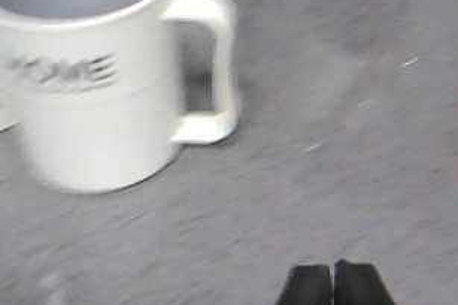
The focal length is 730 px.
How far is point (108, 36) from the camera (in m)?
0.301
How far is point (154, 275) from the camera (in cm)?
32.2
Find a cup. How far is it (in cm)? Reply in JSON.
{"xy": [76, 8], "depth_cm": 37.3}
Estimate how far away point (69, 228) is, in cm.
33.9
